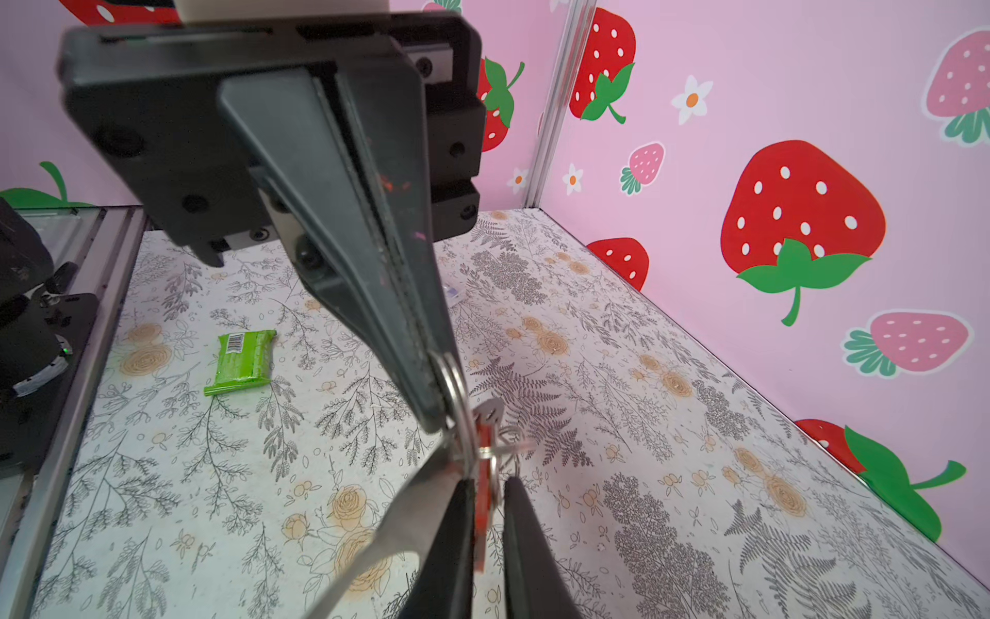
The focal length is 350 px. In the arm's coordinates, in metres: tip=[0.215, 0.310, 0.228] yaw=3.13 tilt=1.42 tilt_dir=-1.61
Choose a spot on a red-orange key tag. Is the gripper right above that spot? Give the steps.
Red-orange key tag: pixel (483, 498)
Spot straight below the gripper: (485, 499)
Error right in the image ≈ -0.003 m
Error up in the image ≈ -0.004 m
Image right, in the arm's axes = (cos(yaw), sin(yaw)) = (cos(3.13), sin(3.13)) = (-1.000, 0.012)
Image up, in the arm's axes = (-sin(yaw), cos(yaw)) = (-0.012, -1.000)
Move = error right × image right + error up × image up = -0.003 × (-1.000, 0.012) + (-0.004) × (-0.012, -1.000) = (0.003, 0.004) m
Target = tip + move = (0.215, 0.310) + (0.003, 0.004) = (0.218, 0.314) m
Length of the move = √(0.003² + 0.004²) = 0.005 m
Lined up (within 0.02 m)? 0.005 < 0.02, so yes
